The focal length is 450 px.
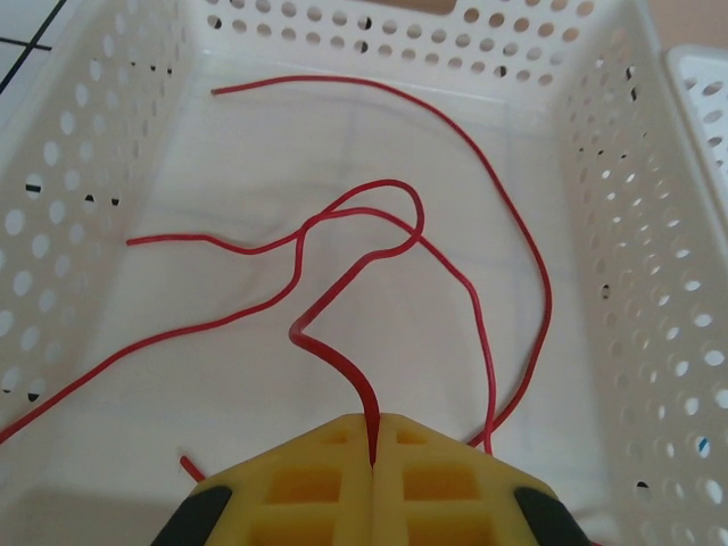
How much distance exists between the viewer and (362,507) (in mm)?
60

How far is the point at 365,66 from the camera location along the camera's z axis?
0.28 metres

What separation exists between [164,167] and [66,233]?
0.08 m

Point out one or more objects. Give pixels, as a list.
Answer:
- red cable [299, 331]

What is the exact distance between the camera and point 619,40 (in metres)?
0.24

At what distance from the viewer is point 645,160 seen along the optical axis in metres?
0.21

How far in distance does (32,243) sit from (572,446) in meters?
0.23

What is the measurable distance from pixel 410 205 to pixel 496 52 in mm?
113

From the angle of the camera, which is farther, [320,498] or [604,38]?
[604,38]

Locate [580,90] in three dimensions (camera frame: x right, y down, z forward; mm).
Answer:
(130, -110, 264)

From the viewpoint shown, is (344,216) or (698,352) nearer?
(698,352)

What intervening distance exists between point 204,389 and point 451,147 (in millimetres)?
193

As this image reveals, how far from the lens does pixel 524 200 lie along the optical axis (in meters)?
0.26

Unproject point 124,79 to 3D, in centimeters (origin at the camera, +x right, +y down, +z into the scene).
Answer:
(-10.8, -8.9, 20.2)

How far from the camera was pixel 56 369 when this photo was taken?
0.18m

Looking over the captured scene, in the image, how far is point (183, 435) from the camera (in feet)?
0.60

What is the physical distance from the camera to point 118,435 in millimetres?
179
